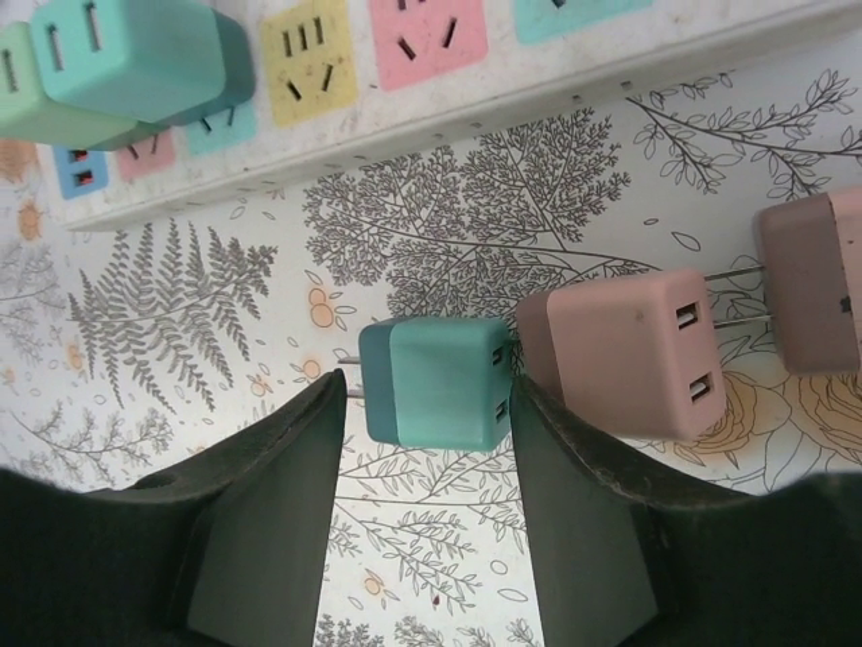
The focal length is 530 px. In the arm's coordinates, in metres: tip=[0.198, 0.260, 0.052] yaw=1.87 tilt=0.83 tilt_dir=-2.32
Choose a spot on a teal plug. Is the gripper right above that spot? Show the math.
Teal plug: at (438, 384)
Going straight down, the gripper lands at: (452, 376)
Error right in the image ≈ -0.005 m
Error up in the image ≈ -0.003 m
Image right, in the arm's axes = (cos(yaw), sin(yaw)) = (cos(1.87), sin(1.87)) = (-0.295, 0.956)
Image up, in the arm's axes = (-sin(yaw), cos(yaw)) = (-0.956, -0.295)
Move = error right × image right + error up × image up = -0.005 × (-0.295, 0.956) + (-0.003) × (-0.956, -0.295) = (0.004, -0.004) m
New position = tip + move = (0.198, 0.260) + (0.004, -0.004) = (0.202, 0.256) m
Distance to move = √(0.004² + (-0.004)²) = 0.006 m
Lined up (within 0.02 m)? 0.006 < 0.02, so yes
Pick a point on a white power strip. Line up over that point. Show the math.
White power strip: at (501, 41)
Going straight down, the gripper lands at: (452, 376)
Error right in the image ≈ 0.015 m
Error up in the image ≈ 0.093 m
Image right, in the arm's axes = (cos(yaw), sin(yaw)) = (cos(1.87), sin(1.87)) = (-0.295, 0.956)
Image up, in the arm's axes = (-sin(yaw), cos(yaw)) = (-0.956, -0.295)
Move = error right × image right + error up × image up = 0.015 × (-0.295, 0.956) + 0.093 × (-0.956, -0.295) = (-0.093, -0.013) m
New position = tip + move = (0.198, 0.260) + (-0.093, -0.013) = (0.105, 0.247) m
Distance to move = √((-0.093)² + (-0.013)²) = 0.094 m
Lined up already (within 0.02 m)? 0.094 ≥ 0.02, so no
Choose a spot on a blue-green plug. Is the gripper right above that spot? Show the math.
Blue-green plug: at (128, 54)
Going straight down, the gripper lands at: (452, 376)
Error right in the image ≈ -0.071 m
Error up in the image ≈ 0.089 m
Image right, in the arm's axes = (cos(yaw), sin(yaw)) = (cos(1.87), sin(1.87)) = (-0.295, 0.956)
Image up, in the arm's axes = (-sin(yaw), cos(yaw)) = (-0.956, -0.295)
Move = error right × image right + error up × image up = -0.071 × (-0.295, 0.956) + 0.089 × (-0.956, -0.295) = (-0.064, -0.094) m
New position = tip + move = (0.198, 0.260) + (-0.064, -0.094) = (0.134, 0.166) m
Distance to move = √((-0.064)² + (-0.094)²) = 0.114 m
Lined up (within 0.02 m)? 0.114 ≥ 0.02, so no
